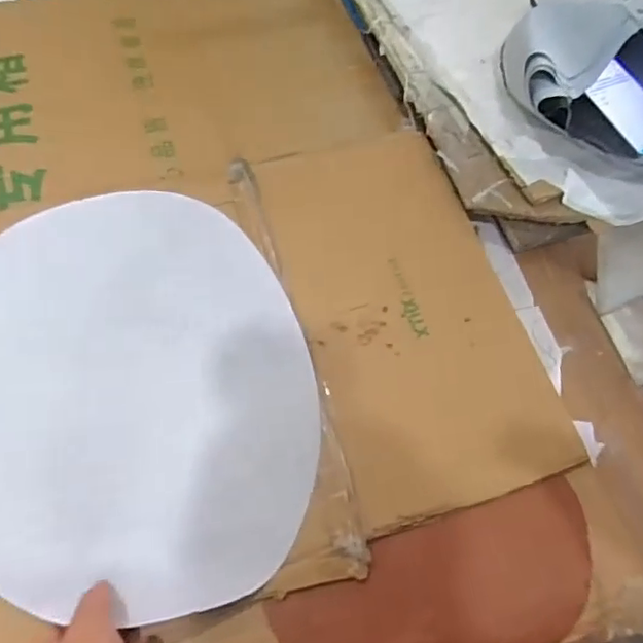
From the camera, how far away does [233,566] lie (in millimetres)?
574

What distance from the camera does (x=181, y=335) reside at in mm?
643

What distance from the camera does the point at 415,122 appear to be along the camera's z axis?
0.79 m

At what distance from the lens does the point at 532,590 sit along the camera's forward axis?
568 millimetres

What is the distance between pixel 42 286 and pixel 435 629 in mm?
496

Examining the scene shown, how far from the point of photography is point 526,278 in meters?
0.75

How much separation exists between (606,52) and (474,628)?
2.048ft

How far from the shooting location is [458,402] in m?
0.62

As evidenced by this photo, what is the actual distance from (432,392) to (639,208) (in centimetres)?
31.9

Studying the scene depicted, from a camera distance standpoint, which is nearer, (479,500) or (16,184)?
(479,500)

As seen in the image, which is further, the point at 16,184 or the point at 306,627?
the point at 16,184

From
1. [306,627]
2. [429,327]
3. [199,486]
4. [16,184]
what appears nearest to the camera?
[306,627]

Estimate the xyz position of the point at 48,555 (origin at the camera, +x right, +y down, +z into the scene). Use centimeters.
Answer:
(-22.9, 19.6, 56.3)

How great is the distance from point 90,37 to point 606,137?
0.72m

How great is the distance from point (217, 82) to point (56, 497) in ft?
1.84

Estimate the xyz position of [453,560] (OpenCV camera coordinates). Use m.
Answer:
(0.121, 0.215, 0.578)

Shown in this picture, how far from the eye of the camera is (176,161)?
2.601 feet

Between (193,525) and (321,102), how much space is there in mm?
548

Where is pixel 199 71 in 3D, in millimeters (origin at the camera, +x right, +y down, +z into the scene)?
(-170, -352, 866)

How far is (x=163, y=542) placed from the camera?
0.58m

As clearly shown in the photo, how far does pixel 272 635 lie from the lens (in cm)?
54.2

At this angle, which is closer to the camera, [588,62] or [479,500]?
[479,500]

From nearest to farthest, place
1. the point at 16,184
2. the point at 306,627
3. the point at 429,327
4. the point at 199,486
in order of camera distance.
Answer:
the point at 306,627, the point at 199,486, the point at 429,327, the point at 16,184
